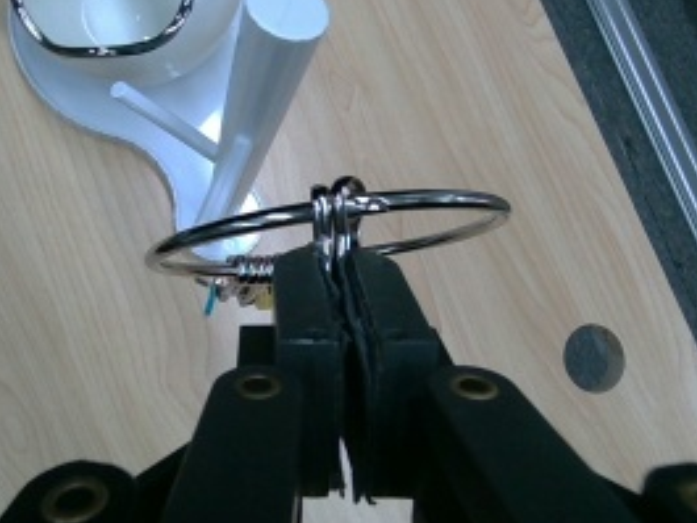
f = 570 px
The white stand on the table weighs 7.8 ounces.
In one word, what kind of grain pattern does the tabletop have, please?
Wood
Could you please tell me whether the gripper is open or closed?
Closed, gripping something
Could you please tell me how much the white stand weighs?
The white stand weighs 7.8 ounces.
Find the distance between the upright post at (272,61) and the camera.
around 5.3 inches
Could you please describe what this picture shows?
A black gripper holds a shiny metal ring above a light wooden surface, with a white stand and a white container with a dark, shiny rim nearby.
distance from camera to the surface at (464,153)?
around 16.9 inches
